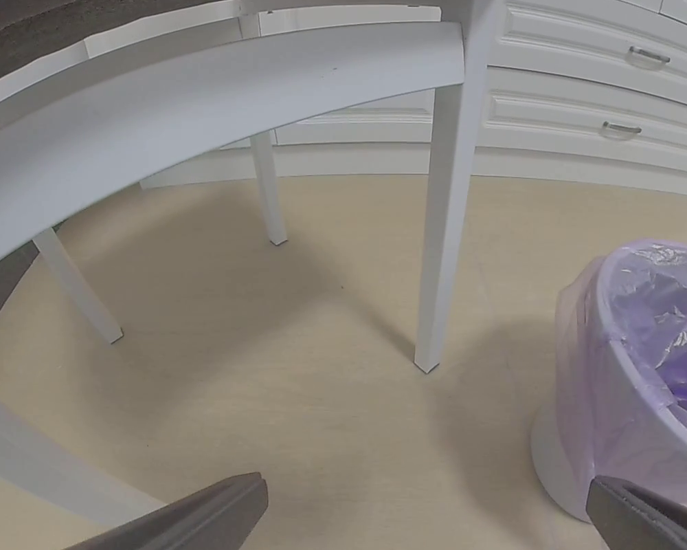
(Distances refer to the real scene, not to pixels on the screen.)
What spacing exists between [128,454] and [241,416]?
16.2 cm

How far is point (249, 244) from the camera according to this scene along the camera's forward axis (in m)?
0.681

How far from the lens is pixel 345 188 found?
80.0cm

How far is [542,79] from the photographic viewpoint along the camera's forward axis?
0.617m

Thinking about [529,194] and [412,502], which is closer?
[412,502]

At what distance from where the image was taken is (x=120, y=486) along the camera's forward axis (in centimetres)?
36.7

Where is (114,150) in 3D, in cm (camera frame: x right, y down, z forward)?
(-8.2, -4.4, 11.5)

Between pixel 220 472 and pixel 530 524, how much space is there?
35.3cm

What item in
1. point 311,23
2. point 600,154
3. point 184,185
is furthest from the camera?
point 184,185

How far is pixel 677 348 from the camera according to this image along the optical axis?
0.684 feet

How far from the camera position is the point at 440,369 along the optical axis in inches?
17.40

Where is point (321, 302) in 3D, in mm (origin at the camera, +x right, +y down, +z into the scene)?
(-35, 42, 552)

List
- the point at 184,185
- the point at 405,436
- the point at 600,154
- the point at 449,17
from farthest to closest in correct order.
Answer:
the point at 184,185, the point at 600,154, the point at 405,436, the point at 449,17

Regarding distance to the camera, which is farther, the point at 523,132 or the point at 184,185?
the point at 184,185

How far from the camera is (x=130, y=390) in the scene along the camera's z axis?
468mm

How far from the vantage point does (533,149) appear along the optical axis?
734 millimetres

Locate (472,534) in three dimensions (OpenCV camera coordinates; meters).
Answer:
(0.122, 0.266, 0.290)

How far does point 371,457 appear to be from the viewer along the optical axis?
37.0 cm

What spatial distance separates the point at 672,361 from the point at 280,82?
1.126ft

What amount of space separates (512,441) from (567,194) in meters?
0.647

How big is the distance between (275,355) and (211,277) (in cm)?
21.8

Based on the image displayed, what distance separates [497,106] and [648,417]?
0.716 metres
